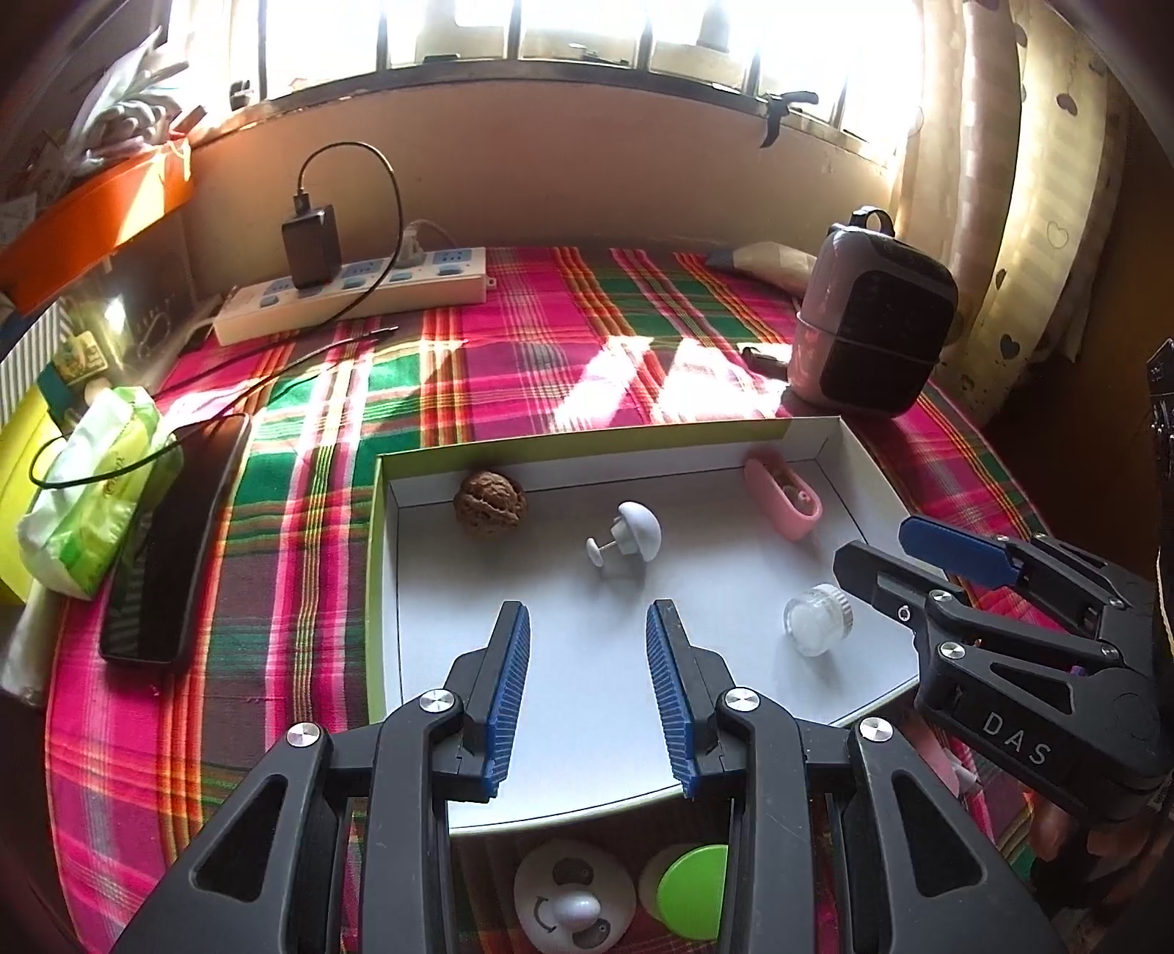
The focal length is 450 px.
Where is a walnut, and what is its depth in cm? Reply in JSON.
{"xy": [491, 505], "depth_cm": 17.6}
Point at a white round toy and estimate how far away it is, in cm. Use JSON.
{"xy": [596, 886], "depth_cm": 9.9}
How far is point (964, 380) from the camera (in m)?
0.387
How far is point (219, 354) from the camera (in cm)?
28.2
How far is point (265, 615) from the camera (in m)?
0.159
